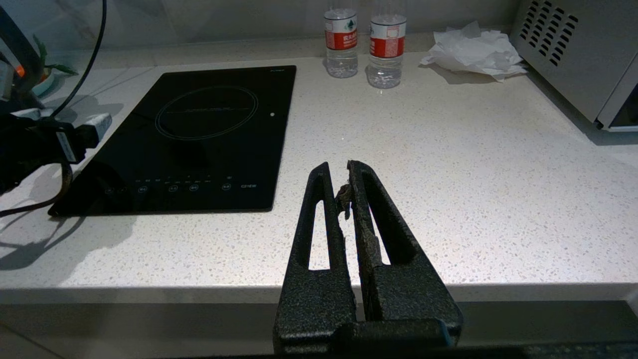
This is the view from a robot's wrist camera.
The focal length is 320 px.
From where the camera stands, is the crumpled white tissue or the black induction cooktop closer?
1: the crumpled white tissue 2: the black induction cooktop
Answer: 2
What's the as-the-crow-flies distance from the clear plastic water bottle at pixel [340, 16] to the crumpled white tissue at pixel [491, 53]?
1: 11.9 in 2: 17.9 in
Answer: 1
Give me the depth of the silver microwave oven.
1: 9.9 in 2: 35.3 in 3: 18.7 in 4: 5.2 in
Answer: 3
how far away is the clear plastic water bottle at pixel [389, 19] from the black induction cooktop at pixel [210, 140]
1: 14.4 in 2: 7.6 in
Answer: 1
